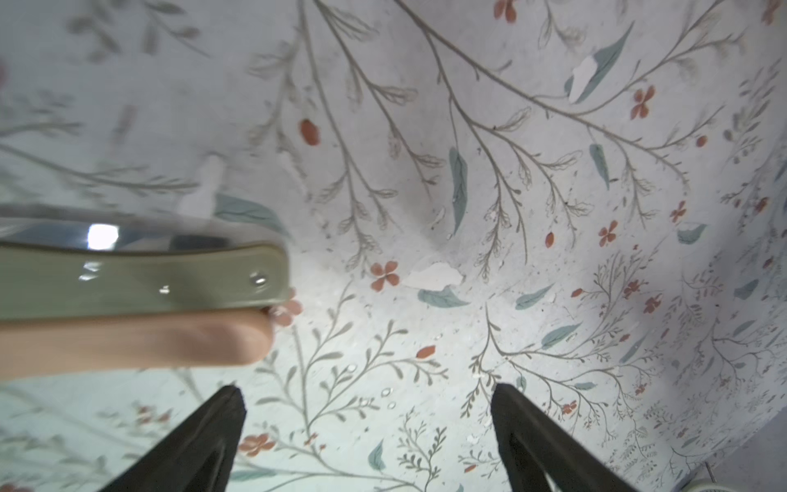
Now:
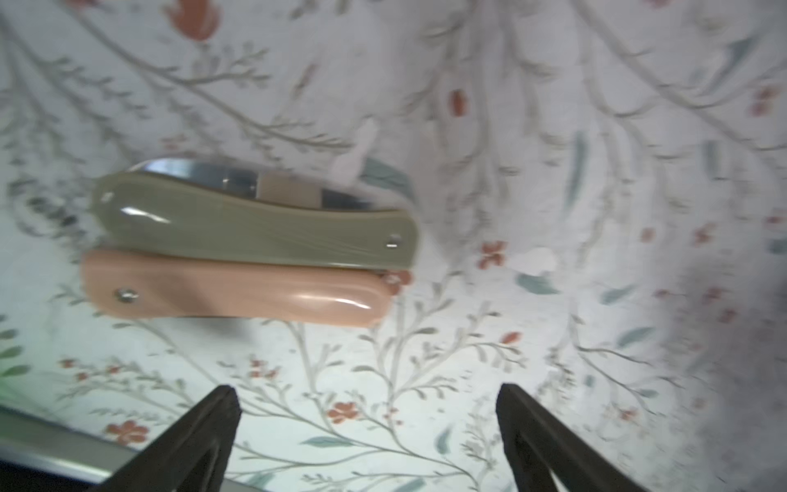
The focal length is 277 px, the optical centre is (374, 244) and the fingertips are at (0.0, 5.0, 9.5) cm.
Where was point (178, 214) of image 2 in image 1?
out of view
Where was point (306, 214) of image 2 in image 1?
[151, 260]
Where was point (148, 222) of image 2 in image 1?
out of view
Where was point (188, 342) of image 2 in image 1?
[56, 398]
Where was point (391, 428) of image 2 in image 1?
[315, 453]
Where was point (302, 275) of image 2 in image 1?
[164, 322]
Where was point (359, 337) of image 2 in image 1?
[257, 371]
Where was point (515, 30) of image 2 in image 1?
[355, 56]
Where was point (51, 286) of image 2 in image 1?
out of view
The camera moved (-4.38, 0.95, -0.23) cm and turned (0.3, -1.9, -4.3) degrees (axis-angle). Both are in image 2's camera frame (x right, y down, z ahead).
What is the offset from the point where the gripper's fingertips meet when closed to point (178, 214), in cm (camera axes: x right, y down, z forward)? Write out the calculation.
Same point in image 1: out of view, so can't triangulate
Depth ~ 7.9 cm
Right of the camera = (x - centre x) * depth / focal length = (178 - 374) * 7.9 / 277 = -5.6 cm
Down from the camera = (y - centre y) * depth / focal length = (214 - 244) * 7.9 / 277 = -0.9 cm
From the fingertips = (right, down, depth) - fingertips = (-5.6, -0.9, 7.9) - (0.0, 5.0, 9.5) = (-5.6, -5.9, -1.6) cm
Between the fingers? no
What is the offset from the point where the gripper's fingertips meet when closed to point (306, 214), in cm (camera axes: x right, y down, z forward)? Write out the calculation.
Same point in image 1: (151, 260)
Lens distortion: small
Corrected for the turn = (151, 260) rotated by (-0.3, 1.9, 4.3) degrees = (165, 245)
Parallax in x = 165 - 306 = -141 px
Pixels from centre = 165 - 374 = -209 px
Depth = (focal length * move right - pixels from centre * move ahead) / parallax = (277 * (-4.38) - (-209) * (-0.23)) / (-141) = (-1213.26 - 48.07) / (-141) = -1261.33 / (-141) = 8.9 cm
Right of the camera = (x - centre x) * depth / focal length = (306 - 374) * 8.9 / 277 = -2.2 cm
Down from the camera = (y - centre y) * depth / focal length = (214 - 244) * 8.9 / 277 = -1.0 cm
From the fingertips = (right, down, depth) - fingertips = (-2.2, -1.0, 8.9) - (0.0, 5.0, 9.5) = (-2.2, -6.0, -0.6) cm
Between the fingers? no
